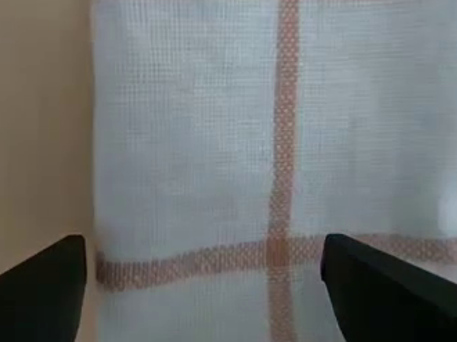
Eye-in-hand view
[request] Check whether the end effector's approach axis comes within 2 centimeters of the cloth at (356,74). Return a boolean.
[reply] false
[request] Quick check: fingertips to the cloth at (356,74), along the approach axis, how far? Answer in cm. Leave out the unit.
[reply] 1.7
